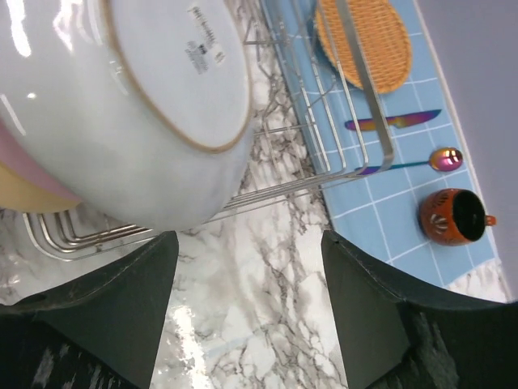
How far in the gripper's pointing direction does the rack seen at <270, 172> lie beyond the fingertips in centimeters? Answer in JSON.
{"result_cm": 18.8}

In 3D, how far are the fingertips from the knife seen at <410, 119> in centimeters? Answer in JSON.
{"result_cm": 45.0}

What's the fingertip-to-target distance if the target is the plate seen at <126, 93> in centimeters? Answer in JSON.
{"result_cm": 8.5}

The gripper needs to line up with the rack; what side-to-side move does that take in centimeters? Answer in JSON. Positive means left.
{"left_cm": -1.9}

